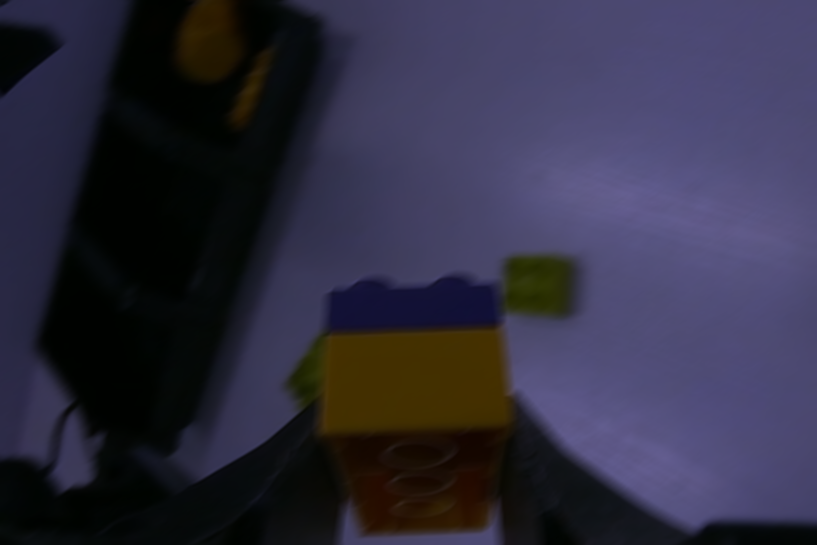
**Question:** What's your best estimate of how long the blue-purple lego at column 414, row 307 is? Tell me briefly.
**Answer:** Roughly 0.031 m at its longest.

